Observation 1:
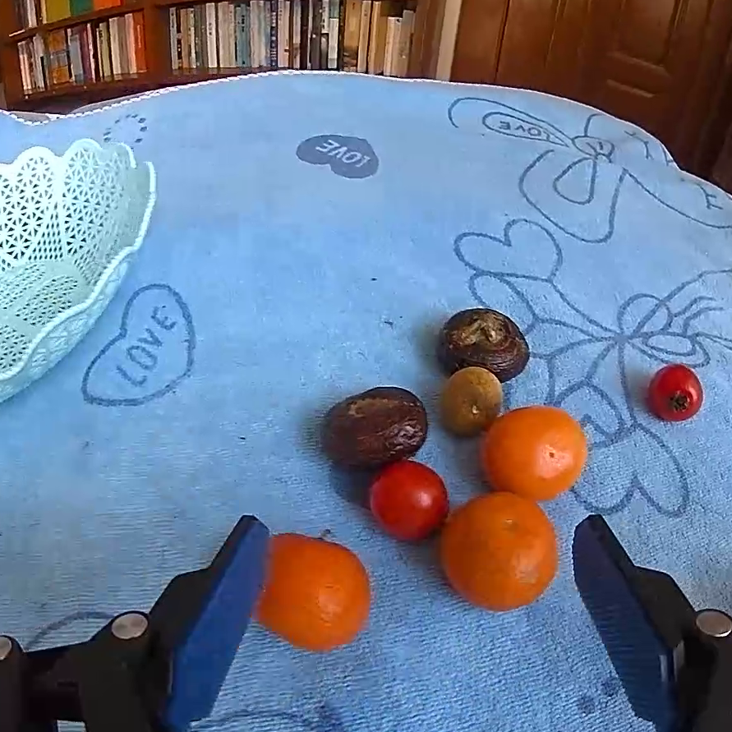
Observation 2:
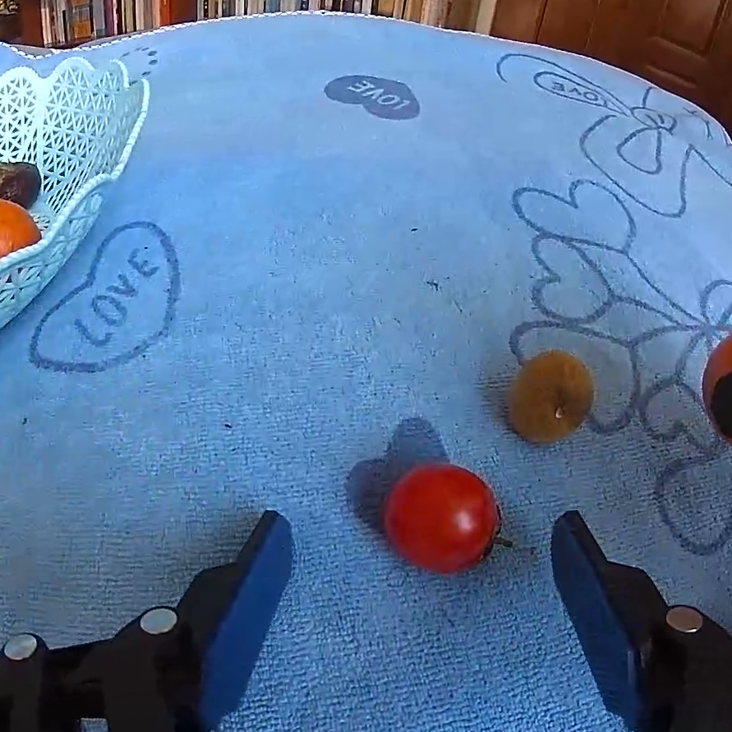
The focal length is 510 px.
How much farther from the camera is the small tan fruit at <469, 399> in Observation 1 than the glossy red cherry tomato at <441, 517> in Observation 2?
89 mm
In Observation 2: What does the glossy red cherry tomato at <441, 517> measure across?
approximately 28 mm
